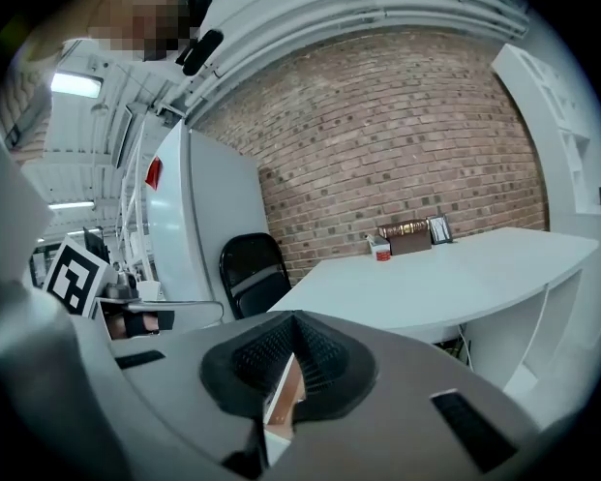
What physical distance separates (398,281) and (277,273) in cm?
63.9

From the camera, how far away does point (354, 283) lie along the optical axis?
0.483m

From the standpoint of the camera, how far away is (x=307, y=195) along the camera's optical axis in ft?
2.947

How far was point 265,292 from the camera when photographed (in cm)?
71.3

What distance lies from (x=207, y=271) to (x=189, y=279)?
0.087m

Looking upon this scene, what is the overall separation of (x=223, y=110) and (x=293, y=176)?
117.5cm

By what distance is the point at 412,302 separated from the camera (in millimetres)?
290

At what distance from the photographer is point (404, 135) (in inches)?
24.66

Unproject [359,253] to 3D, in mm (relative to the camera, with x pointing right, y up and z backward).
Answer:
(345, -74, -825)

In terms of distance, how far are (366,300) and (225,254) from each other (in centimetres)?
53.0

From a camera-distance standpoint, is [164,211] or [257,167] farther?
[257,167]

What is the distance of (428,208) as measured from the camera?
646mm

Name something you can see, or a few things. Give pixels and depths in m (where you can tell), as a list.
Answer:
- desk (442, 275)
- black chair (251, 269): 0.668 m

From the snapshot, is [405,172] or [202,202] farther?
[405,172]

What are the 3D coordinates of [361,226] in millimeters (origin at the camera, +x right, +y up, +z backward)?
(348, 77, -803)

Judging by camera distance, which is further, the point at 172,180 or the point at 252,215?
the point at 252,215

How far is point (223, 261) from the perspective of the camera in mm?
540

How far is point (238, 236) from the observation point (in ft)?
2.082
